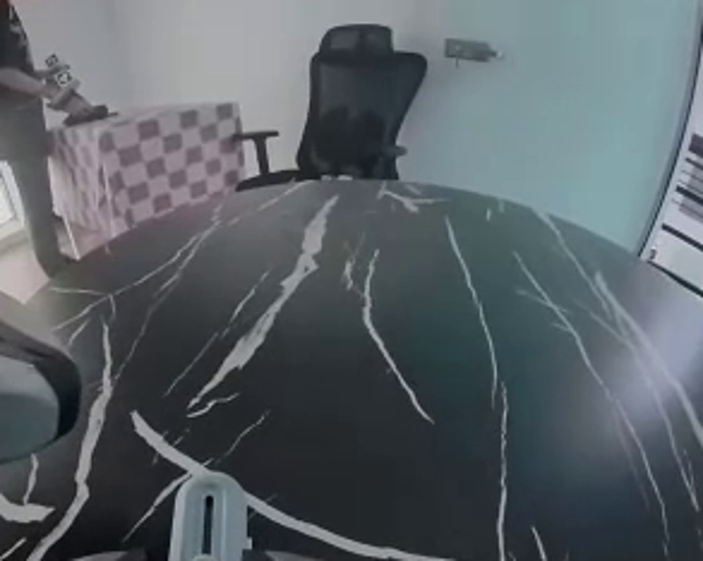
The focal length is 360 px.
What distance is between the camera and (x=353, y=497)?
0.147m

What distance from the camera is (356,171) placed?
5.658ft

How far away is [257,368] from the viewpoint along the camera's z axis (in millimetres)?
209

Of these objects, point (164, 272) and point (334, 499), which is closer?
point (334, 499)

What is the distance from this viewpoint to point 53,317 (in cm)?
22.4

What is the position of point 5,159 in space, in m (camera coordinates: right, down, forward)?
(-1.412, -0.658, 1.129)

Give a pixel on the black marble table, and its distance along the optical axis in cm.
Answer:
(517, 368), 24.7 cm

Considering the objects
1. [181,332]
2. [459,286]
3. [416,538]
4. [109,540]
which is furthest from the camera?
[459,286]

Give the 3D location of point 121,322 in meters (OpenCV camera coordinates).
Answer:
(-0.166, 0.025, 0.229)

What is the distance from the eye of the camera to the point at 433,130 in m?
1.669

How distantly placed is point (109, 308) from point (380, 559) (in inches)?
10.13

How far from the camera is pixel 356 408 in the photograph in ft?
0.634

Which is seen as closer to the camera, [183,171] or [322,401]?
[322,401]

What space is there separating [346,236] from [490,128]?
1.423 metres

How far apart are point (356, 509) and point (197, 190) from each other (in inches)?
60.94

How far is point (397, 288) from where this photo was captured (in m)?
0.313

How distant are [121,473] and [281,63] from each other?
7.047 feet

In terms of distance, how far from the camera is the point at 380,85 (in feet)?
5.210
